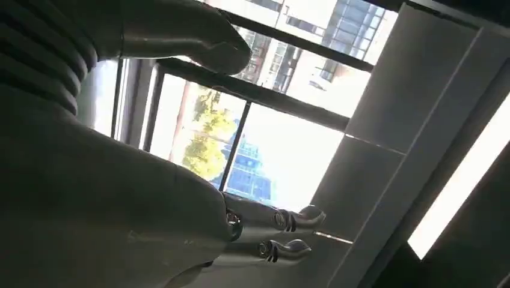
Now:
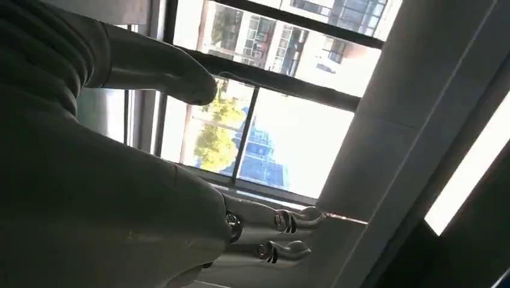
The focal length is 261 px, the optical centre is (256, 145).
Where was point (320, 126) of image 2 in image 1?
[309, 143]
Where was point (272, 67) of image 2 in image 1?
[265, 82]
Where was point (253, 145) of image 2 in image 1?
[242, 157]
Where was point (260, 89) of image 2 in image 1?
[252, 104]
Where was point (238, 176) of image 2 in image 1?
[225, 188]
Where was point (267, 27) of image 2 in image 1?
[262, 42]
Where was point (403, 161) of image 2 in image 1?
[389, 180]
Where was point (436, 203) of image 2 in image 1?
[422, 222]
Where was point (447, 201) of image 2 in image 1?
[430, 223]
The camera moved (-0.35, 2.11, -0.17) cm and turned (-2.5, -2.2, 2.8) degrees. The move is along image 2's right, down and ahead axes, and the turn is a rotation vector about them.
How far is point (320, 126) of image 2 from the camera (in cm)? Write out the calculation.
In image 1: (309, 143)
Lens distortion: small
Corrected for the turn = (309, 143) rotated by (2.5, 2.2, -2.8) degrees = (319, 129)
Disparity in y = 129 - 126 = 3 px, too small to triangulate
Depth ≈ 290.0 cm
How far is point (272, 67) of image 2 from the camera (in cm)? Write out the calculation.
In image 1: (265, 82)
Lens distortion: small
Corrected for the turn = (265, 82) rotated by (2.5, 2.2, -2.8) degrees = (272, 69)
Disparity in y = 69 - 67 = 2 px, too small to triangulate
Depth ≈ 271.3 cm
